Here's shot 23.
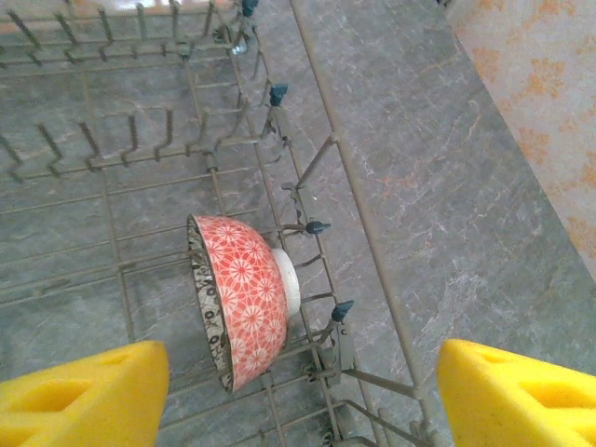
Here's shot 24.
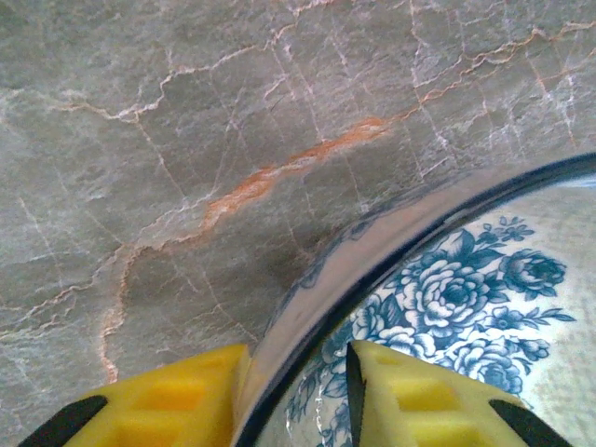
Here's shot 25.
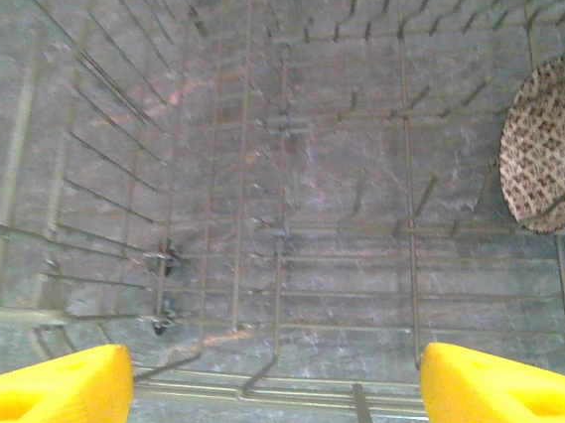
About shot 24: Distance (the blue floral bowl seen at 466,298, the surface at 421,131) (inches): 2.0
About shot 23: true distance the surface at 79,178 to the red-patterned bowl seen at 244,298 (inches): 9.0
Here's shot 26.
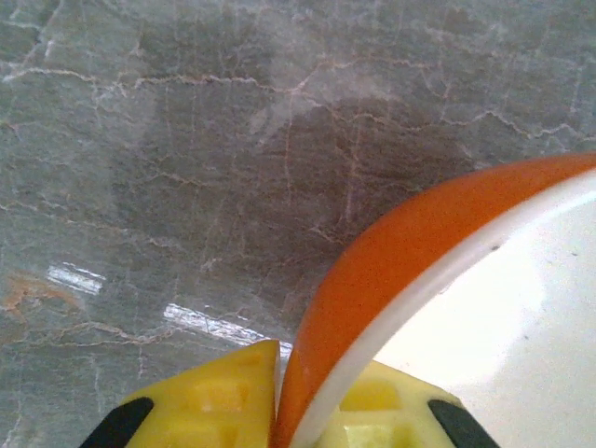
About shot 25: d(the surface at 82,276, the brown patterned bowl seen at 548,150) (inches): 17.0
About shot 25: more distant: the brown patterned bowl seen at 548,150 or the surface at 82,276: surface at 82,276
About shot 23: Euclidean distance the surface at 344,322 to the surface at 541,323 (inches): 10.9
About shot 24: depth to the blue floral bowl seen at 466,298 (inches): 4.2
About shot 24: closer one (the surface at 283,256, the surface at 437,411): surface at 437,411
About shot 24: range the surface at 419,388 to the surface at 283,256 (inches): 1.8
